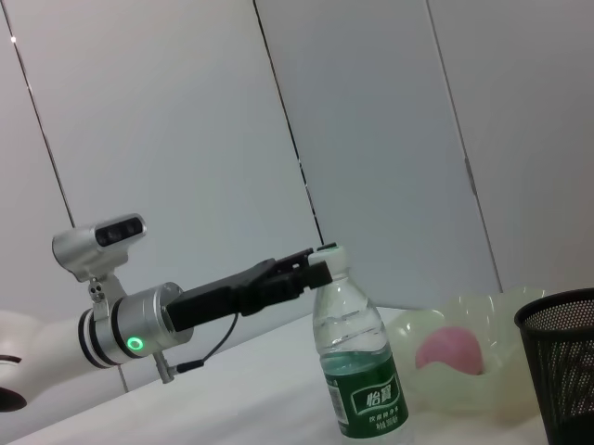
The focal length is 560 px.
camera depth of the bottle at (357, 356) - 18 in.
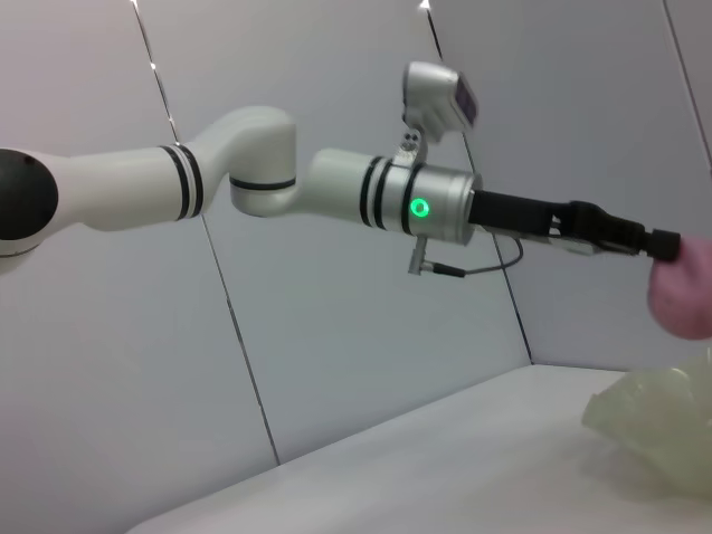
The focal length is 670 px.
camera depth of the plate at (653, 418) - 22 in.
